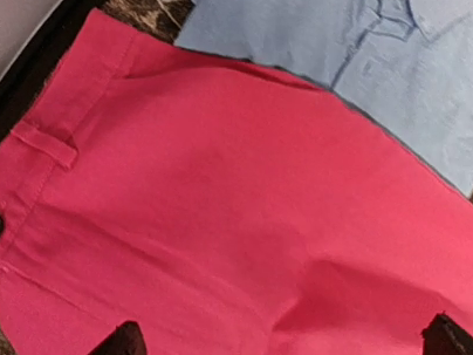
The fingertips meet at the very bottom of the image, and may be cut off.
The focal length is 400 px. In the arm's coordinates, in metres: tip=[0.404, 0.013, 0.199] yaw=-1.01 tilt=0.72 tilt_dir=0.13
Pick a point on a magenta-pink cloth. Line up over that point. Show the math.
Magenta-pink cloth: pixel (197, 197)
Spot straight below the gripper: (202, 273)
Gap right in the image ≈ -0.002 m
Gap up in the image ≈ 0.046 m
Image right, in the arm's axes = (cos(yaw), sin(yaw)) = (cos(-1.01), sin(-1.01)) = (0.532, -0.847)
Image up, in the arm's axes = (-sin(yaw), cos(yaw)) = (0.847, 0.532)
Move = gap right × image right + gap up × image up = -0.002 × (0.532, -0.847) + 0.046 × (0.847, 0.532) = (0.038, 0.026) m
New position = tip + move = (0.404, 0.013) + (0.038, 0.026) = (0.442, 0.039) m
Distance to move = √(0.038² + 0.026²) = 0.046 m
Lined up before moving (within 0.02 m)? 0.046 ≥ 0.02, so no
